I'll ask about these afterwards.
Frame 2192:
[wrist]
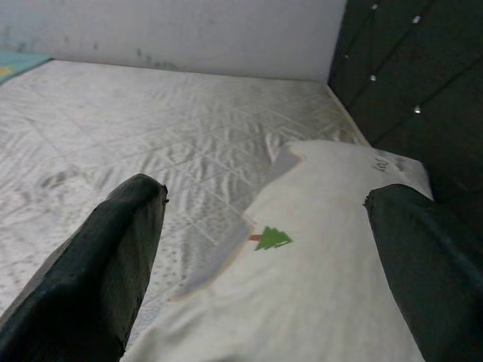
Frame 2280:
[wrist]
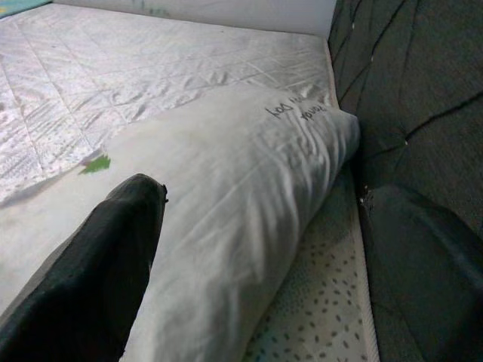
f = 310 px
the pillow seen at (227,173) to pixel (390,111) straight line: 28.6 cm
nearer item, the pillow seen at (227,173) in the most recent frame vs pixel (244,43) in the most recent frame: The pillow seen at (227,173) in the most recent frame
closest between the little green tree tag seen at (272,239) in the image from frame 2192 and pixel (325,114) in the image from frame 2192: The little green tree tag seen at (272,239) in the image from frame 2192
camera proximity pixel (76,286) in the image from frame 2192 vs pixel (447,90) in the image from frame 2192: Pixel (76,286) in the image from frame 2192
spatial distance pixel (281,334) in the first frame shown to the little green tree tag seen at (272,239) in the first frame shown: 11.8 cm
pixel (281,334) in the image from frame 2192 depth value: 31.7 cm
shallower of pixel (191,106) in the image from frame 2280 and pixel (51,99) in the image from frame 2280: Pixel (191,106) in the image from frame 2280
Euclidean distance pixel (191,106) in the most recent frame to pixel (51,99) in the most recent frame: 49.1 cm
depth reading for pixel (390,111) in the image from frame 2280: 47.6 cm
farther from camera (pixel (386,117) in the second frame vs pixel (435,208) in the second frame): Pixel (386,117) in the second frame
